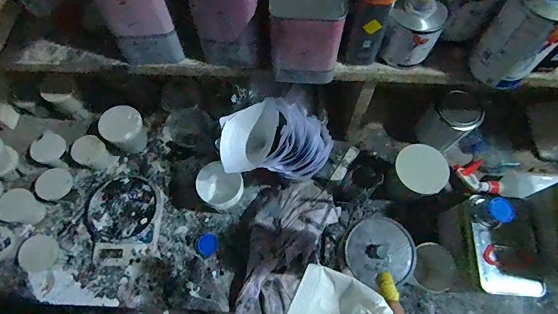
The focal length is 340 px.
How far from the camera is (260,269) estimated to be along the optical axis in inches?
27.70

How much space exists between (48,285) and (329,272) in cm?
65.7

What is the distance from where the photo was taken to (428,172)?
69.5 centimetres

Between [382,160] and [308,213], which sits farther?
[382,160]

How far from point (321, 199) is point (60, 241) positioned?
1.892 feet

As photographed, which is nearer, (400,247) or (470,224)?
(400,247)

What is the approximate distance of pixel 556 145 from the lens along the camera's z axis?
820mm

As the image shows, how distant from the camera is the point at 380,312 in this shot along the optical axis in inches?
13.15

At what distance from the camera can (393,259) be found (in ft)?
1.50

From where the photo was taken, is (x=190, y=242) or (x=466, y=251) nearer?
(x=466, y=251)

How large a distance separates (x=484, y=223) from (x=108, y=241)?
2.500 ft

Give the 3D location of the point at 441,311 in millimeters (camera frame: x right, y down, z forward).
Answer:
(347, 328, 720)

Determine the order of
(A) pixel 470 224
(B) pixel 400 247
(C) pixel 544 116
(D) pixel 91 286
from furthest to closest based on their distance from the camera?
(C) pixel 544 116 > (D) pixel 91 286 > (A) pixel 470 224 > (B) pixel 400 247

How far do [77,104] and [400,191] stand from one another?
2.638 ft

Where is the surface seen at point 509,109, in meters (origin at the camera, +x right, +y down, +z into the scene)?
(0.604, -0.125, 0.884)

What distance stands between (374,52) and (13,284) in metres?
0.86

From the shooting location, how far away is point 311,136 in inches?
26.24

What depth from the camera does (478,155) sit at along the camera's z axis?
834 millimetres

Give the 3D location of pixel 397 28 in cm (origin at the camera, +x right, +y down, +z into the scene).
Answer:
(19.7, -21.4, 56.2)

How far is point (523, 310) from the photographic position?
71.2cm

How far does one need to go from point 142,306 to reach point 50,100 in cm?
50.9

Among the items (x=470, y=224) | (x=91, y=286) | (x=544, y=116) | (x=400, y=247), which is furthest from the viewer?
(x=544, y=116)

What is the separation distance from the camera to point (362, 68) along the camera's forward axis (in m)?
0.61
